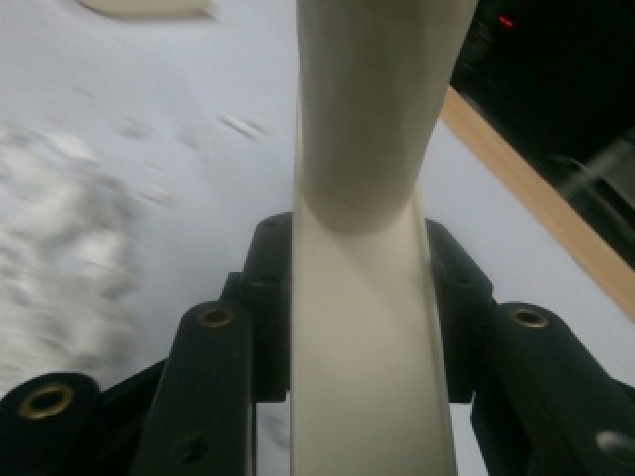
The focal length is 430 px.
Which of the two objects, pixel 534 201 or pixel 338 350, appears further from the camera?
pixel 534 201

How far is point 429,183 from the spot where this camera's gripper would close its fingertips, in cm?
23.8

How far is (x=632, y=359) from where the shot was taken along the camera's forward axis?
30.2 centimetres

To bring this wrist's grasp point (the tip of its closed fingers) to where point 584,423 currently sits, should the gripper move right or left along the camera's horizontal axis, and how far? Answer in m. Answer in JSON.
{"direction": "right", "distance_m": 0.024}

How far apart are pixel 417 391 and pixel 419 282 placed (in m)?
0.022

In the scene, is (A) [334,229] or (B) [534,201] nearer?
(A) [334,229]

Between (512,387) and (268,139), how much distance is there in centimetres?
25.6

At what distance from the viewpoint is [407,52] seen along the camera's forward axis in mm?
68

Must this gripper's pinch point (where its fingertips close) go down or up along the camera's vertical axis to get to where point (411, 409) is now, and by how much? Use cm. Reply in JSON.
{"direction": "down", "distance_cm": 2.2}

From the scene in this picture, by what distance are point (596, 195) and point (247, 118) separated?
5.057ft

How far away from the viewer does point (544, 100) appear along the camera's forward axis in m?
1.538

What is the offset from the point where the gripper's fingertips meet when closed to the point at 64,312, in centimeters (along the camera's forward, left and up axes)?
(7.3, 11.7, -2.6)

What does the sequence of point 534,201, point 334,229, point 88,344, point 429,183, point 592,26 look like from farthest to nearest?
point 592,26
point 534,201
point 429,183
point 88,344
point 334,229

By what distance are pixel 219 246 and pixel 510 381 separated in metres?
0.188

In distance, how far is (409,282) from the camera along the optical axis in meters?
0.086

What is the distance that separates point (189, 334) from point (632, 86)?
1.643m

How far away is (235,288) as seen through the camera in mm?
83

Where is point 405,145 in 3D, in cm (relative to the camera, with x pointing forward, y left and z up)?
(8.3, -1.7, 1.8)

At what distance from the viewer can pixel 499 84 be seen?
1659 mm

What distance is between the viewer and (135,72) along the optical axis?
0.287 m

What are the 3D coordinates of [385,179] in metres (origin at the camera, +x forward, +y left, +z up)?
(0.089, -0.014, 0.012)

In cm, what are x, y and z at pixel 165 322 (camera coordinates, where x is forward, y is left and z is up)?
(19.9, 7.0, -3.9)

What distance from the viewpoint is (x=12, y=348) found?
170mm

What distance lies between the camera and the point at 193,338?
0.067 m

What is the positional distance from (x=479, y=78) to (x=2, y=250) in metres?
1.824

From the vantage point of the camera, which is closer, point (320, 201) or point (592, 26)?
point (320, 201)

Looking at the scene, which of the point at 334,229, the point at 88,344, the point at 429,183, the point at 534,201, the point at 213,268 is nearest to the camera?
the point at 334,229
